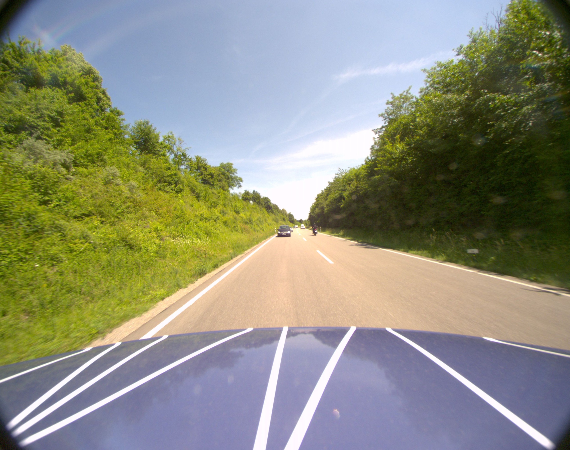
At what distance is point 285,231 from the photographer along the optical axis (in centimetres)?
2649

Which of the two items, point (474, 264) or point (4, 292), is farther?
point (474, 264)

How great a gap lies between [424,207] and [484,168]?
5050 mm

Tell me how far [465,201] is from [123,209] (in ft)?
67.9

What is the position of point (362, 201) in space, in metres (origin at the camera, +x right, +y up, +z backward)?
(10.69, 3.63, -28.08)

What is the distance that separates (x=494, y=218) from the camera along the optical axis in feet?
33.1

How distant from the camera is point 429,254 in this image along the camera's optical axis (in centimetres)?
1033

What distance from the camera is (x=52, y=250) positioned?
263 inches

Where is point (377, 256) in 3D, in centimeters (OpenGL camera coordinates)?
(458, -147, -1008)

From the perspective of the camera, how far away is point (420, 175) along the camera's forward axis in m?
14.9

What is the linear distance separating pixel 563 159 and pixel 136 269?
1663cm

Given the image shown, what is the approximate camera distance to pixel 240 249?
42.3ft

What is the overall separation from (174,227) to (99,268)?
7763mm

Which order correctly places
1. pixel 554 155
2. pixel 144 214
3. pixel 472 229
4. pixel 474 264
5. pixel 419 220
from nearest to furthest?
1. pixel 474 264
2. pixel 554 155
3. pixel 472 229
4. pixel 144 214
5. pixel 419 220

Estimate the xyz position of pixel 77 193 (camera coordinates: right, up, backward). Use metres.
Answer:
(-10.23, 1.63, -9.81)

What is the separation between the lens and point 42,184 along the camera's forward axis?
8.53m

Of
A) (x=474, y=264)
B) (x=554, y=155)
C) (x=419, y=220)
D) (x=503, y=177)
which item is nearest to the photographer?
(x=474, y=264)

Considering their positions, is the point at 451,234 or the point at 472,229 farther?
the point at 451,234

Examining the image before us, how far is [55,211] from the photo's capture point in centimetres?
867

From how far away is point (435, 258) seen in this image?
9.14 meters

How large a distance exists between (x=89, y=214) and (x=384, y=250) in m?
15.7

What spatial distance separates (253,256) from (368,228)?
20.4 metres

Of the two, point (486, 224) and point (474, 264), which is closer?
point (474, 264)
